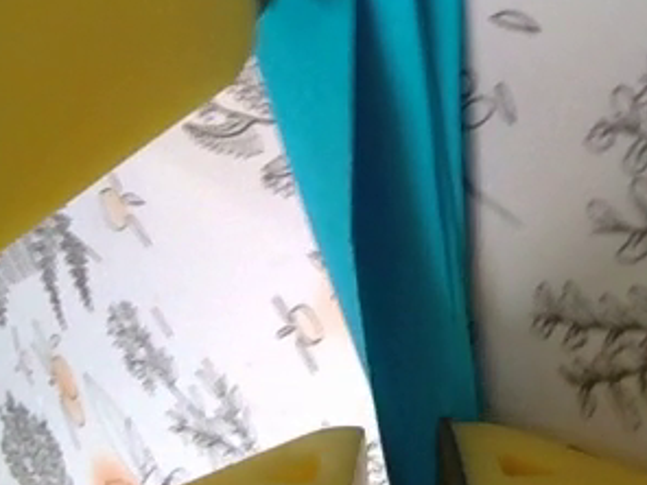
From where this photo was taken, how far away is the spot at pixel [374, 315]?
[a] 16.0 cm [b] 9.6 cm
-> b
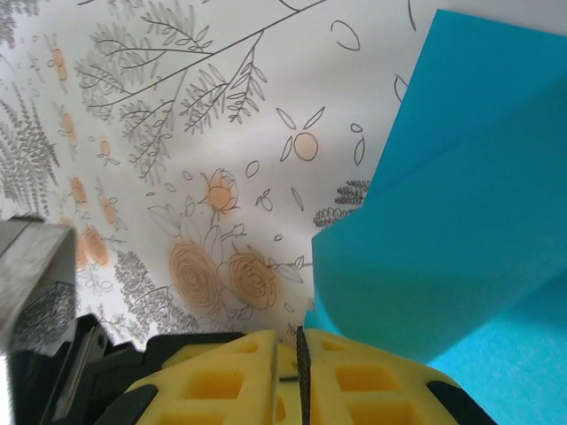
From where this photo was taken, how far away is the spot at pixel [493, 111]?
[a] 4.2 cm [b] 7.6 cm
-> b
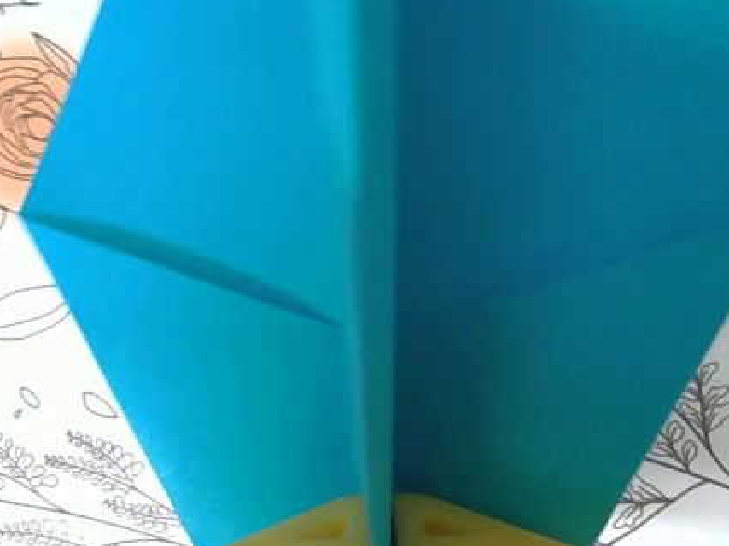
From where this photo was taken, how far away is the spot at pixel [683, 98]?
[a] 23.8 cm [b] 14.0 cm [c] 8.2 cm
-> c
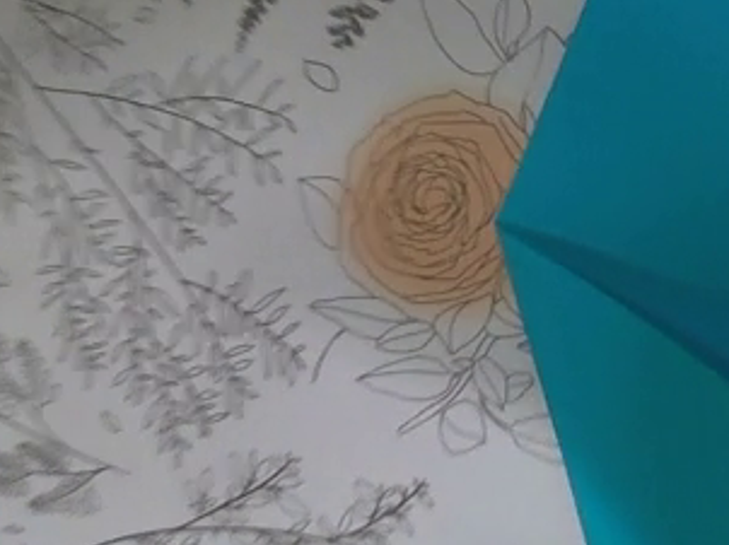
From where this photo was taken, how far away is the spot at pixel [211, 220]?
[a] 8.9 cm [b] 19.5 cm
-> b
